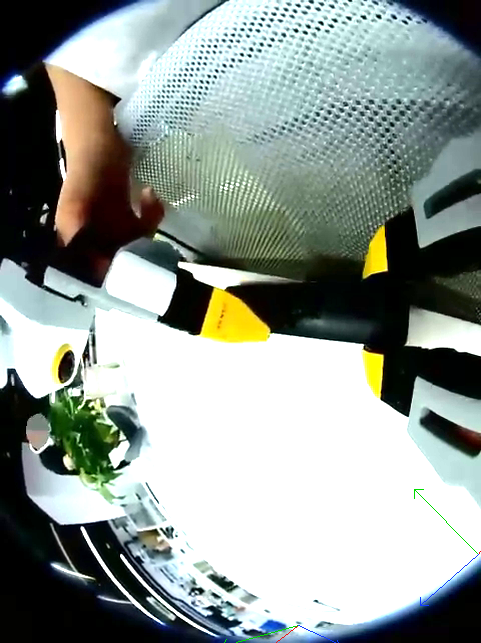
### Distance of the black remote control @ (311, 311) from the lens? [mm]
123 millimeters

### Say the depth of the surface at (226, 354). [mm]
218 millimeters

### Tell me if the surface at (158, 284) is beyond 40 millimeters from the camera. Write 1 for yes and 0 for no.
1

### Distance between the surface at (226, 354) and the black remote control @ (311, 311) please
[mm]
123 millimeters

